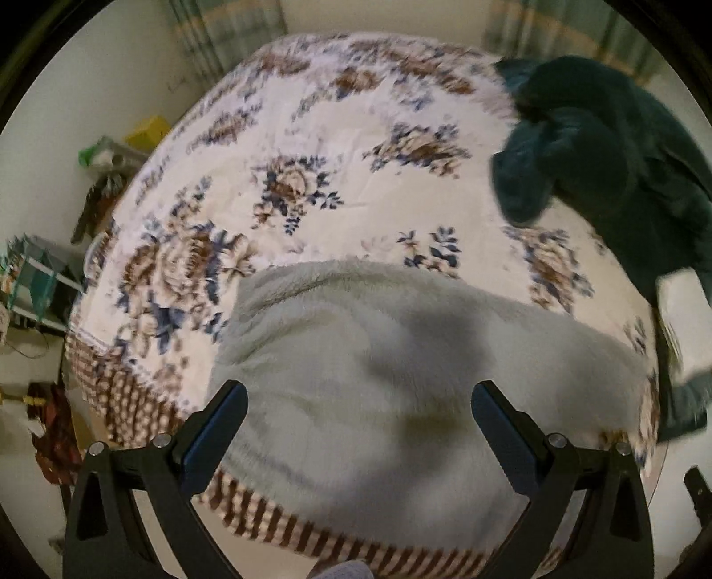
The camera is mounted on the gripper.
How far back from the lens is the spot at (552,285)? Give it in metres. 0.390 metres
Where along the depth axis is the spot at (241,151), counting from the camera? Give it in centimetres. 49.9 centimetres
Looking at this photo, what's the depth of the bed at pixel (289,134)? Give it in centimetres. 49.9 centimetres
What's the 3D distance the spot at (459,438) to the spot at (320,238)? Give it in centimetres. 37.4 centimetres
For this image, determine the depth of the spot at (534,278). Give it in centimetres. 39.8 centimetres
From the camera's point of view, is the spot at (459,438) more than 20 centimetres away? yep
